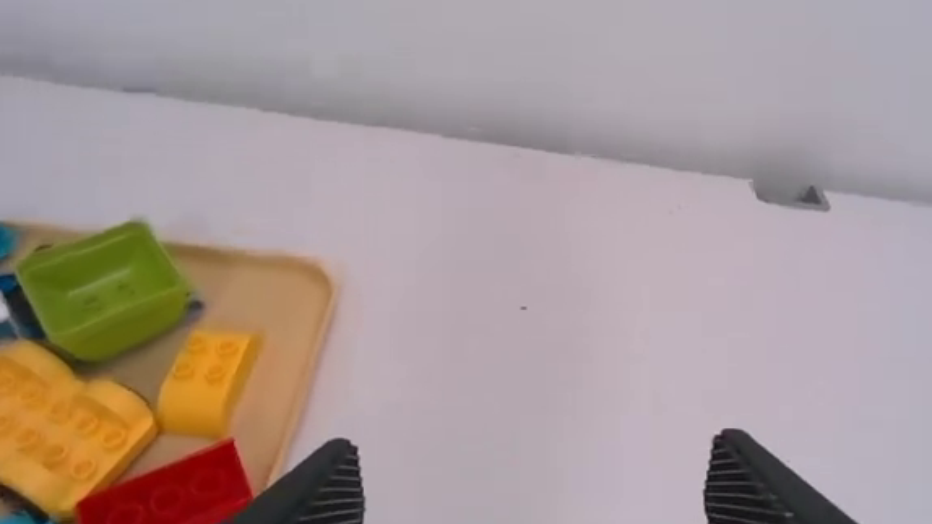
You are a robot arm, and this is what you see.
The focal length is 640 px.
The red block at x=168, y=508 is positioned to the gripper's left.
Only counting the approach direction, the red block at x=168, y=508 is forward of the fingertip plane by 4.9in.
